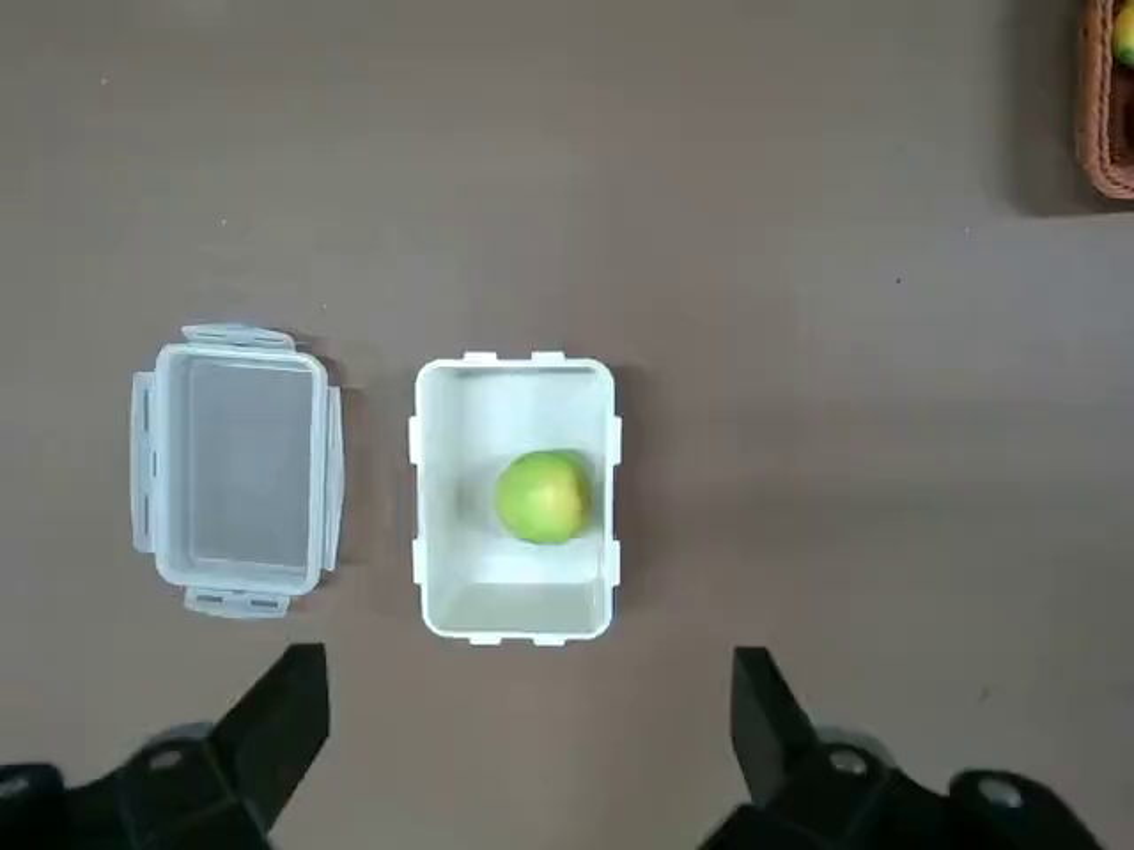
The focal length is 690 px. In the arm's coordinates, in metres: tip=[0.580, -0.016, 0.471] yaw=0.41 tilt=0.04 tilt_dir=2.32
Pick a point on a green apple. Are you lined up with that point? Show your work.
Green apple: pixel (543, 494)
Where the gripper would land: (576, 443)
Gap right in the image: about -0.026 m
Gap up in the image: about -0.035 m
Image right, in the arm's axes = (cos(yaw), sin(yaw)) = (cos(0.41), sin(0.41)) = (0.917, 0.399)
Image up, in the arm's axes = (-sin(yaw), cos(yaw)) = (-0.399, 0.917)
Move = gap right * image right + gap up * image up = -0.026 * (0.917, 0.399) + (-0.035) * (-0.399, 0.917) = (-0.010, -0.042) m
Goal = tip + move = (0.580, -0.016) + (-0.010, -0.042) = (0.570, -0.058) m
Distance to move = sqrt((-0.010)^2 + (-0.042)^2) = 0.043 m
Lined up (within 0.02 m)? 0.043 >= 0.02, so no
